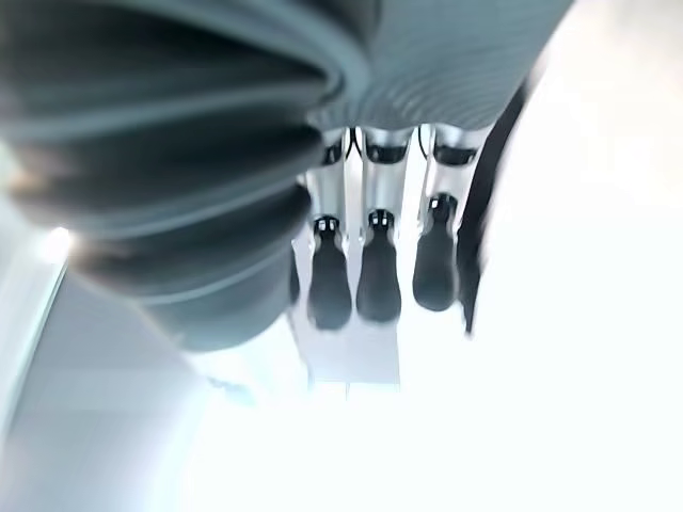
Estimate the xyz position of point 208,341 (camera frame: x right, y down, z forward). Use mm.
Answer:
(-36, 21, 94)

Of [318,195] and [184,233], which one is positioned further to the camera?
[318,195]

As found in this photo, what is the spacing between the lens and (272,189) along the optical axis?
0.068 m

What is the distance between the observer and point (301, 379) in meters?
0.177

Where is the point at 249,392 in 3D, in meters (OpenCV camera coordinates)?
(-0.044, 0.065, 0.170)

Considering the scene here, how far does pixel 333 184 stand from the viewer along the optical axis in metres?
0.137

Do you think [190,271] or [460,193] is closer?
[190,271]

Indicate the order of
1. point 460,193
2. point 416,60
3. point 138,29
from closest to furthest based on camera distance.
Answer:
point 138,29 < point 416,60 < point 460,193

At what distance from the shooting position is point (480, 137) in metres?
0.109

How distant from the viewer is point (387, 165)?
0.431ft

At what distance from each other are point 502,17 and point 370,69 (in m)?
0.027

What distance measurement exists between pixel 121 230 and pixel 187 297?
21 millimetres

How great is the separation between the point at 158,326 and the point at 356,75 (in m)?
0.080

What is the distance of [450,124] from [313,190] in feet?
0.225

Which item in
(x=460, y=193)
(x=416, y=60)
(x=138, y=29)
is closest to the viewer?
(x=138, y=29)

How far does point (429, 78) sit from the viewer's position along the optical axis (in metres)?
0.070

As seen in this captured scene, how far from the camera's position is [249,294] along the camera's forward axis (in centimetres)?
8.5

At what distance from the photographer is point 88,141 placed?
5.1 centimetres

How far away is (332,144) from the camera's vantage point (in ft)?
0.375

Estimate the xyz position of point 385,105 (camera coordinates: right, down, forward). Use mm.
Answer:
(13, -39, 77)

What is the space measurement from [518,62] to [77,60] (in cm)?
8.0

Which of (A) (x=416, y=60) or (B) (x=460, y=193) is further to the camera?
(B) (x=460, y=193)

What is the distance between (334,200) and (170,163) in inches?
3.84
